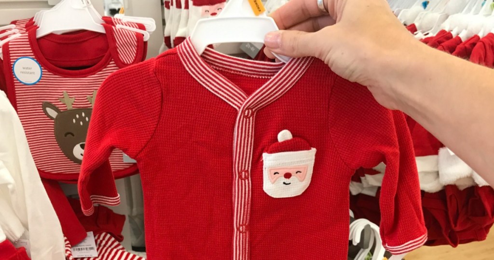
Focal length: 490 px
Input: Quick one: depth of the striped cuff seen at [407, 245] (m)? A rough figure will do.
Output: 0.54 meters, roughly.
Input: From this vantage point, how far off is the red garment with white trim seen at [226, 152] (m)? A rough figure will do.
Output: I'd say 0.53 meters.
